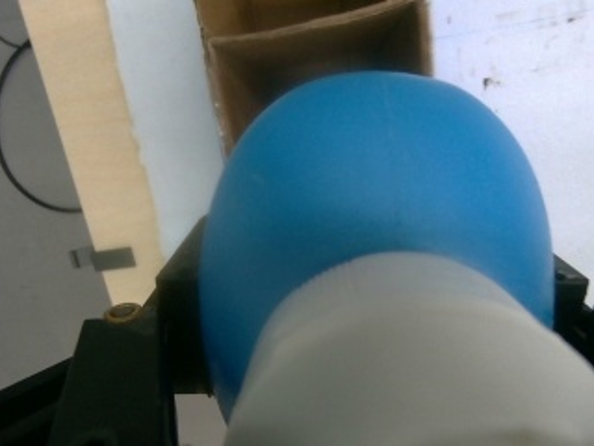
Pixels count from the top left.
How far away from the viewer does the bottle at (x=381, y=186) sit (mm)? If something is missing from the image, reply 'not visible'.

78

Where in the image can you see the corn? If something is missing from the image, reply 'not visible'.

not visible

